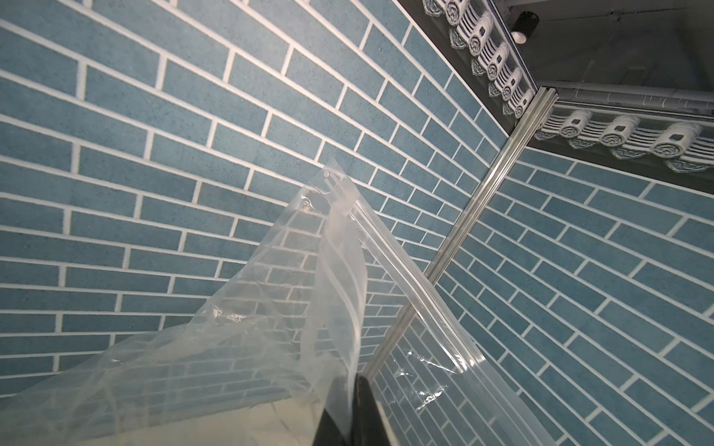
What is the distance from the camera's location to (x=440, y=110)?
1.593ft

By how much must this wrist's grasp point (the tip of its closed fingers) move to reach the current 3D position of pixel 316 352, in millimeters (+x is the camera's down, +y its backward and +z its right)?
(14, -55, -19)

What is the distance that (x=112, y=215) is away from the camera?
33.3 cm

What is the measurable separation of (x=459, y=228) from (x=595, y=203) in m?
0.272

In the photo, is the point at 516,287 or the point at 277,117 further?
the point at 516,287

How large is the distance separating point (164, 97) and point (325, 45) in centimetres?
21.5

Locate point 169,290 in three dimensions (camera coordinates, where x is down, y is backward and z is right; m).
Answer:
(0.080, -0.420, -0.302)

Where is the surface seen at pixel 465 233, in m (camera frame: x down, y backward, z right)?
(-0.014, -0.693, 0.323)

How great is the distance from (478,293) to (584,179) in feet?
1.054

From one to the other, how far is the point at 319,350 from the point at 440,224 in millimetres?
592

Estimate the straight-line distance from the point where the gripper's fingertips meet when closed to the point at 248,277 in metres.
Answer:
0.368

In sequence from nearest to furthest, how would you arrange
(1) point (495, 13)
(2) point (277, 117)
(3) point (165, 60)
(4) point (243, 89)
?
(3) point (165, 60), (4) point (243, 89), (2) point (277, 117), (1) point (495, 13)

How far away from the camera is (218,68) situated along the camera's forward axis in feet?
1.012

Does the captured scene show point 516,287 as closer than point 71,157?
No

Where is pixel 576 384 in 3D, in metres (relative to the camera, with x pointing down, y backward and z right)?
(0.263, -0.482, 0.442)

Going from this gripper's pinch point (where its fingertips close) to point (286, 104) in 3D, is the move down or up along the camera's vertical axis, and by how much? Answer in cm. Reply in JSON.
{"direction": "up", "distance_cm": 23.2}

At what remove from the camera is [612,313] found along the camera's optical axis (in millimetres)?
461

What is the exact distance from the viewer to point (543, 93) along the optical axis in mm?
566

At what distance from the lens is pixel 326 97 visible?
1.250 ft

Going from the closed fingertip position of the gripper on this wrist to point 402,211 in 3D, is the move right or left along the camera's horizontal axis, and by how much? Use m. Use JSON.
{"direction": "right", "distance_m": 0.123}

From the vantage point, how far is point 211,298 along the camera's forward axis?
45.9 centimetres

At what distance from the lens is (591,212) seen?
0.506 meters

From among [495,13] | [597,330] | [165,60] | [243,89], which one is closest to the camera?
[165,60]

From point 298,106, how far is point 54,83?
256mm

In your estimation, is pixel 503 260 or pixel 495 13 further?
pixel 503 260

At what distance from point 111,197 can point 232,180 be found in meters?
0.146

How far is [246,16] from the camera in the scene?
0.296 metres
